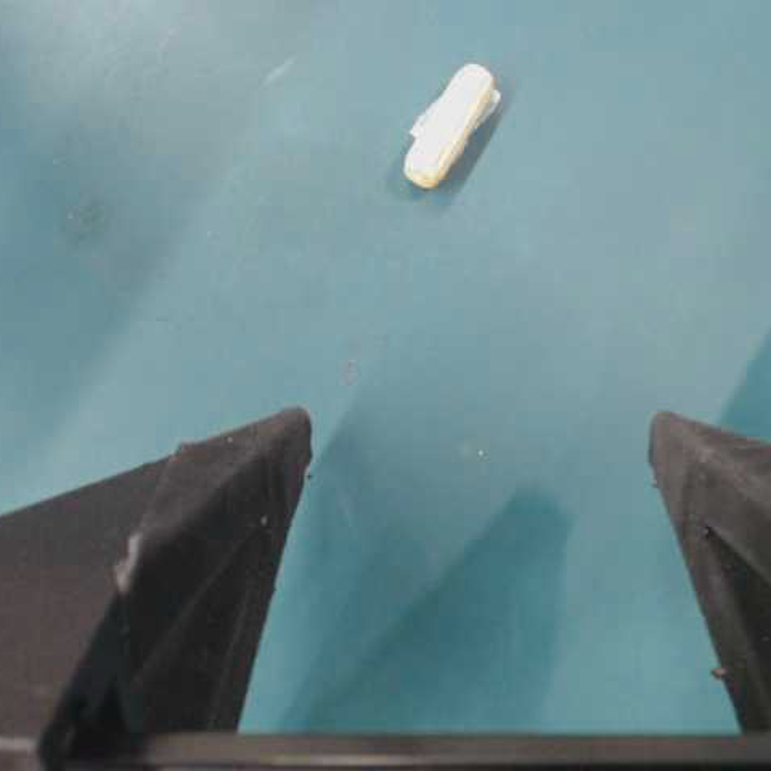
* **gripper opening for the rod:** 1.0 centimetres
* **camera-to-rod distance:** 19.0 centimetres
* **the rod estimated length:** 2.6 centimetres
